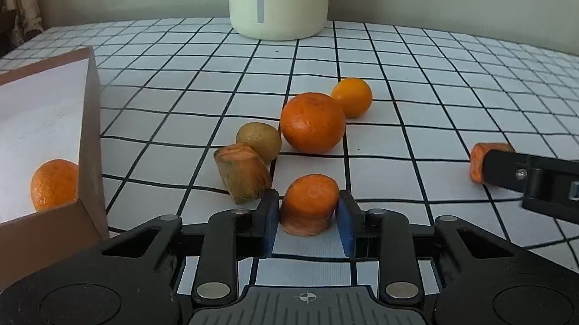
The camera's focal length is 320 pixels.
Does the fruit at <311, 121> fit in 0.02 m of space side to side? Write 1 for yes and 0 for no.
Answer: 0
